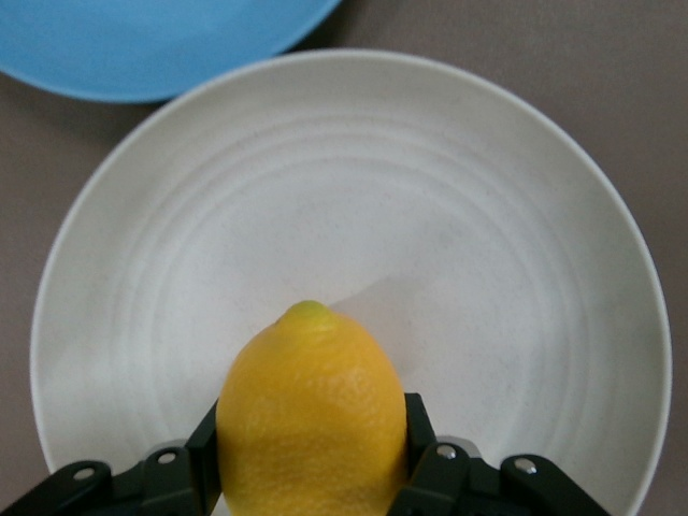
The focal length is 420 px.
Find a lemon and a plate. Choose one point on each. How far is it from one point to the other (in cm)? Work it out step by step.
Lemon: at (312, 418), depth ~ 11.5 cm
Plate: at (356, 216), depth ~ 16.8 cm
Difference across the image ~ 6.3 cm
Depth difference = 16.8 - 11.5 = 5.3 cm
Total distance = sqrt(difference across the image**2 + depth difference**2) = sqrt(6.3**2 + 5.3**2) = 8.2 cm
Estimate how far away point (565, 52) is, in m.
0.170
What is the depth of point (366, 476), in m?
0.114
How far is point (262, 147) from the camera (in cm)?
16.3
